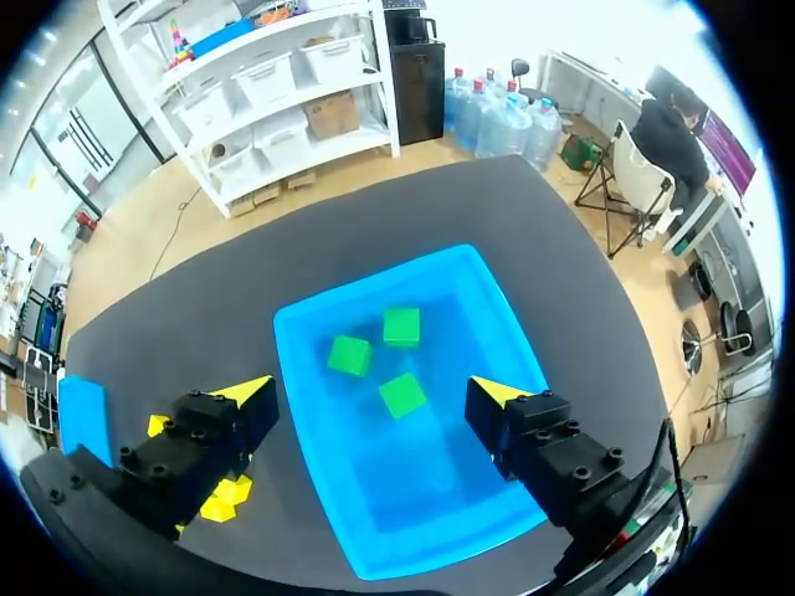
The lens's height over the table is 246mm.
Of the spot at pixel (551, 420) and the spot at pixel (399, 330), the spot at pixel (551, 420) is higher.
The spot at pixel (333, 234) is 0mm above the table.
